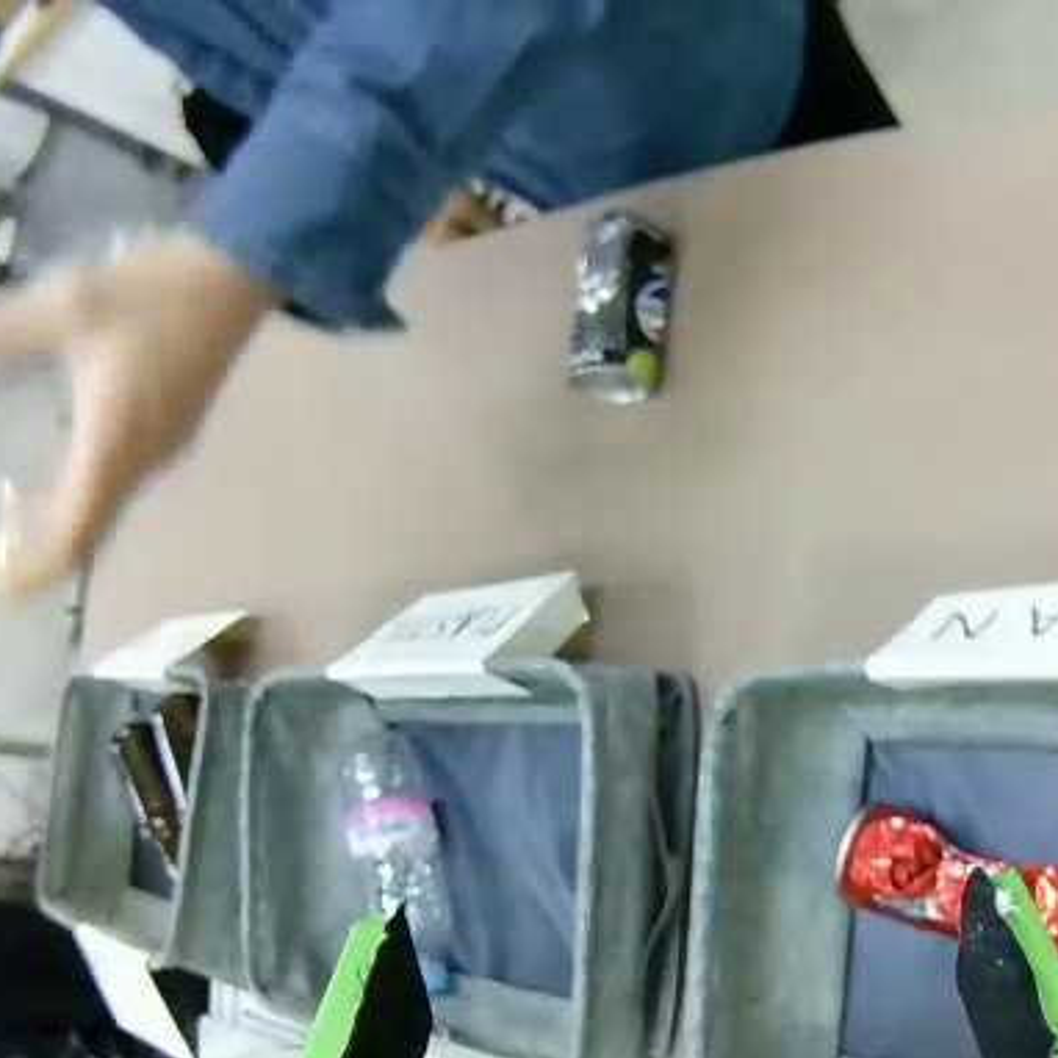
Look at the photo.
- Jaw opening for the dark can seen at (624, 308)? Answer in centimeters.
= 6.0
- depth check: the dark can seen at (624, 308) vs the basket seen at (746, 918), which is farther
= dark can
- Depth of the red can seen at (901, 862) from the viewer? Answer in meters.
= 0.428
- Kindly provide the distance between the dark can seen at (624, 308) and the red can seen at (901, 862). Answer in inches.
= 14.2
